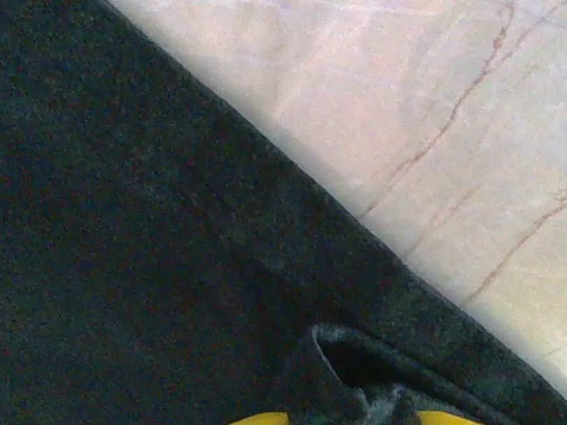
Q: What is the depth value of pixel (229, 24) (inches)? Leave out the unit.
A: 4.2
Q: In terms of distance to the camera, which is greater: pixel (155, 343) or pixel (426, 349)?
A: pixel (155, 343)
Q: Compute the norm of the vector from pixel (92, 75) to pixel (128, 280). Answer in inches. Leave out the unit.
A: 1.8
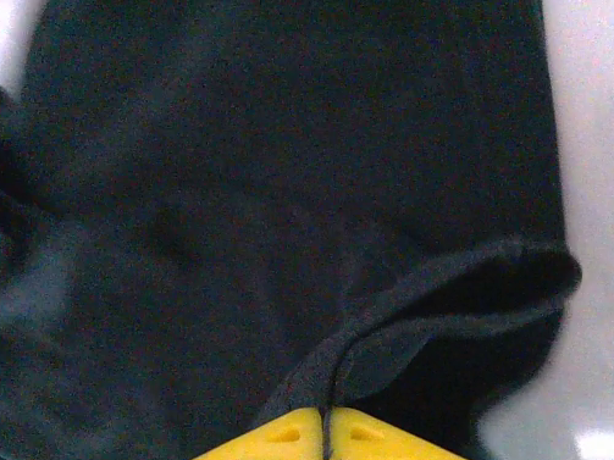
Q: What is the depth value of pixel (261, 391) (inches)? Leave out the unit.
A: 8.0
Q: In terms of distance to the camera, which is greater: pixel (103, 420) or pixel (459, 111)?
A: pixel (103, 420)
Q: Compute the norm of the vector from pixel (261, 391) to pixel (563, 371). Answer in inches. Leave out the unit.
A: 4.6
